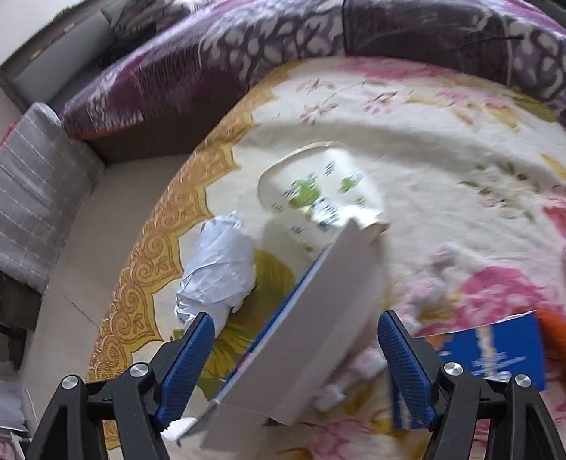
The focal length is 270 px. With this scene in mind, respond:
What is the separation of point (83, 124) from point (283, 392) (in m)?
1.105

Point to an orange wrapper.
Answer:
[560,343]

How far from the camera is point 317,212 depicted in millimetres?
170

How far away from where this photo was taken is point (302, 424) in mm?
136

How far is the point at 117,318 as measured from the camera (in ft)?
0.734

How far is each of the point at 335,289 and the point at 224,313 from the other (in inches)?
3.34

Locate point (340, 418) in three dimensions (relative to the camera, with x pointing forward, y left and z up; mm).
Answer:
(132, -35, -116)

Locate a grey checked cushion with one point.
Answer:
(13,196)

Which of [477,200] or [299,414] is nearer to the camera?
[299,414]

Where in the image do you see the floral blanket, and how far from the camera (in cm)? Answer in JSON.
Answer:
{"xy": [452, 188], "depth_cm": 18.5}

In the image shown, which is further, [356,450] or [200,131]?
[200,131]

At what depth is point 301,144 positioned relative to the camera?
256 millimetres

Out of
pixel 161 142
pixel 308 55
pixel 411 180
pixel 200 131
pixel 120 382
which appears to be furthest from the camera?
pixel 161 142

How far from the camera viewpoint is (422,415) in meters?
0.056

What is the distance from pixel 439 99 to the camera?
232 mm

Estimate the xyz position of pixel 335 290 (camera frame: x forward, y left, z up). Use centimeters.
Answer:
(12.5, -2.6, -2.9)

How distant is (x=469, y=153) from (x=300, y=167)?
0.155 m

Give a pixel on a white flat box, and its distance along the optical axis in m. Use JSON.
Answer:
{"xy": [314, 343], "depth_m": 0.122}

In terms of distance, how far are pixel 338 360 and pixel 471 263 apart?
116 mm

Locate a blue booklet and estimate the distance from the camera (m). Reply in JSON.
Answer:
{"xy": [491, 353], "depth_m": 0.106}

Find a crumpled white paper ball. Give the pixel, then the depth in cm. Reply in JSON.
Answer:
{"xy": [220, 271], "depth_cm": 16.3}

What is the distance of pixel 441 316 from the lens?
14.4 centimetres

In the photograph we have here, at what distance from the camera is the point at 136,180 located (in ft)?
2.801
